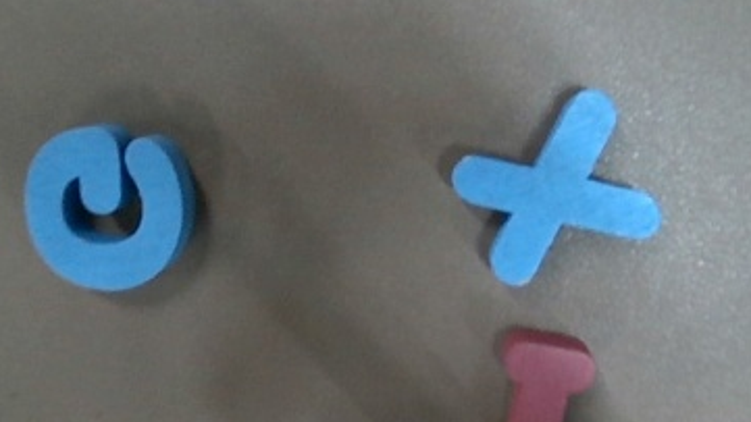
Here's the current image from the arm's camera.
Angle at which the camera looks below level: 81 deg
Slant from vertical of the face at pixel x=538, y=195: 90 deg
